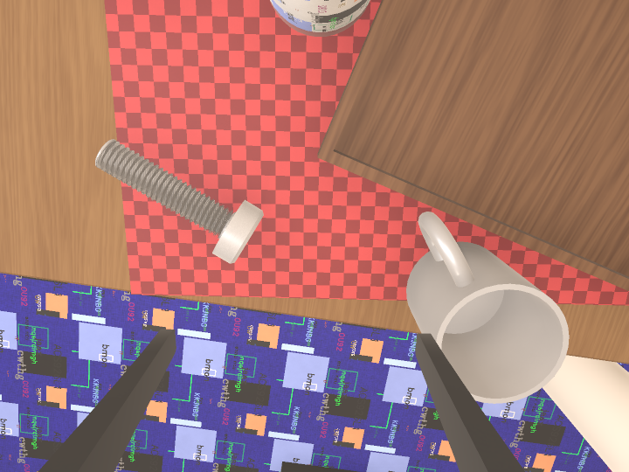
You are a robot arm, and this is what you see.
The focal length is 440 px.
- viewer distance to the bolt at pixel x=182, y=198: 25.8 centimetres
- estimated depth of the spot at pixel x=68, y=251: 29.5 centimetres
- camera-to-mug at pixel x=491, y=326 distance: 29.4 centimetres
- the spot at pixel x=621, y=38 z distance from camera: 25.5 centimetres
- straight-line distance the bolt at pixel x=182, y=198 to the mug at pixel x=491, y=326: 21.4 centimetres
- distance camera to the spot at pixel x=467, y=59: 25.9 centimetres
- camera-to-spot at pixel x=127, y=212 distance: 28.7 centimetres
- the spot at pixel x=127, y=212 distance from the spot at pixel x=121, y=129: 5.2 centimetres
